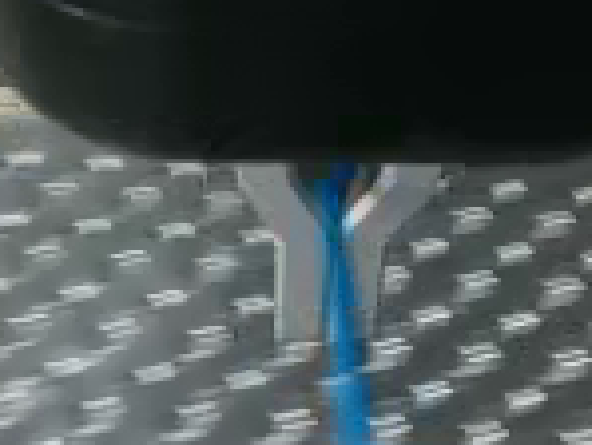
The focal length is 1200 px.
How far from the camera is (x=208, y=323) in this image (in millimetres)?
267

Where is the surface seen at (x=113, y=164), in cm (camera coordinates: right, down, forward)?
(-4.5, -1.4, 29.6)

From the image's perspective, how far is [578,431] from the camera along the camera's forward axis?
256 millimetres

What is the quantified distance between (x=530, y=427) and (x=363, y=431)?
0.116 ft

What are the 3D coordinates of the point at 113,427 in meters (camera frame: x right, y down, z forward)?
(-0.038, 0.043, 0.248)

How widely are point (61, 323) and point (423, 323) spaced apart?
0.081 meters

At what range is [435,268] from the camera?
281 millimetres

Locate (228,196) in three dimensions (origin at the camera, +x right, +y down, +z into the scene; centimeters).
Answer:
(-1.6, -0.6, 29.1)

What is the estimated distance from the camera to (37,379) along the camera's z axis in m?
0.254

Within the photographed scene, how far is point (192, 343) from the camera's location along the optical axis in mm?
263

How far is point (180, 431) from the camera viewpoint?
249mm

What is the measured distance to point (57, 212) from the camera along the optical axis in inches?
11.21

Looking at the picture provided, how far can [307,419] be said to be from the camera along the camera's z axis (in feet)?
0.830

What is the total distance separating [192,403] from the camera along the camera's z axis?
25.3 centimetres
